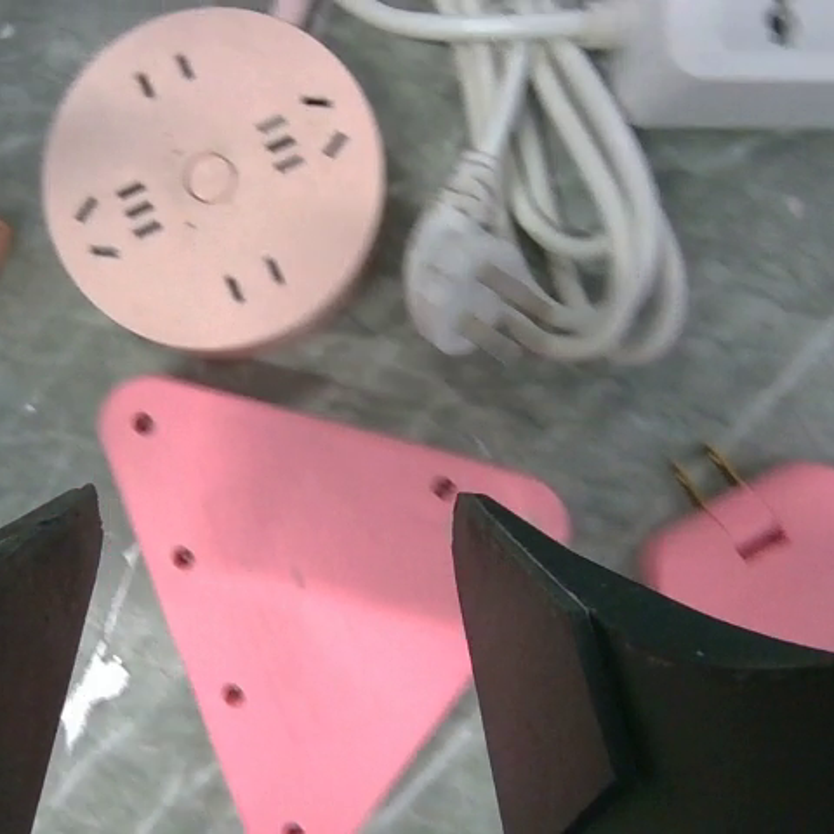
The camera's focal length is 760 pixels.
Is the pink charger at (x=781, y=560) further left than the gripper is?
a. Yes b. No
b.
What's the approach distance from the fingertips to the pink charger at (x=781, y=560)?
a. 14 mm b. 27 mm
b.
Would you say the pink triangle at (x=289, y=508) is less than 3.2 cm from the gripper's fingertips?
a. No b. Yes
a.
